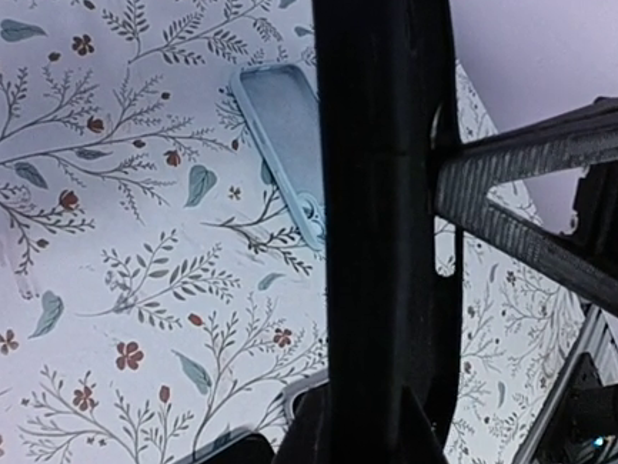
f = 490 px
> How far is the fingertip position from the pale blue rubbery phone case at (274, 96), in cm? Leave out the unit.
32
